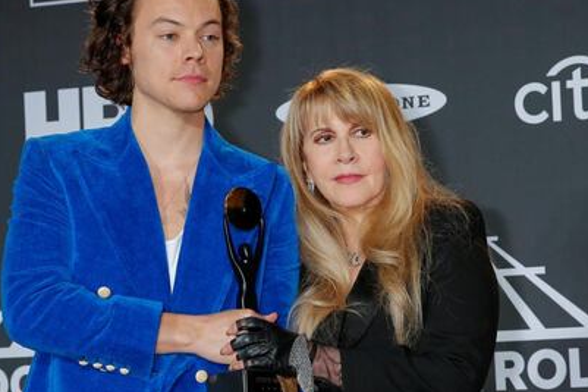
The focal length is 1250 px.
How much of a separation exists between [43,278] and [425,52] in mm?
2222

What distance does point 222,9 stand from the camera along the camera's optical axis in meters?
2.34

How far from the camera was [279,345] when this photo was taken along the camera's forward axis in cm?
209

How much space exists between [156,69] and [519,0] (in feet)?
6.74

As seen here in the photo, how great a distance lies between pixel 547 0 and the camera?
3.94 m

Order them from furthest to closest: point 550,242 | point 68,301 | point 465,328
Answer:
1. point 550,242
2. point 465,328
3. point 68,301

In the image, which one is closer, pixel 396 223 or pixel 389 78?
pixel 396 223

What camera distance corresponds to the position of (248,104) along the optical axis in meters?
4.13

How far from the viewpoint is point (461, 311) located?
248 cm

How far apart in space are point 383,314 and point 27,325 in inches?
31.0

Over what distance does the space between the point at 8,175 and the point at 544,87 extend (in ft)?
6.00

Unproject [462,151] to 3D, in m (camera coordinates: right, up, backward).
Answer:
(0.53, 0.14, -3.93)

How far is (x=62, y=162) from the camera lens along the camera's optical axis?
6.92 ft

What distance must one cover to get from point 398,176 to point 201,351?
2.65ft

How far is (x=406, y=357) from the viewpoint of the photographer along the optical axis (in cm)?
241

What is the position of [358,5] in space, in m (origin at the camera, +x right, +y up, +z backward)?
(0.21, 0.61, -4.08)

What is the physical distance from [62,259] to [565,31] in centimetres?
229

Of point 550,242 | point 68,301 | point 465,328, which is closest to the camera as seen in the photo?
point 68,301

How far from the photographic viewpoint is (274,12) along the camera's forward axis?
4156mm

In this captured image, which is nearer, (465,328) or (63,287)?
(63,287)

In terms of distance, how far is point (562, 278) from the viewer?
12.5 ft

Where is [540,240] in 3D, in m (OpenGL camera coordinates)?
(0.76, -0.13, -3.83)

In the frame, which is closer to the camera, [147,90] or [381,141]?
[147,90]
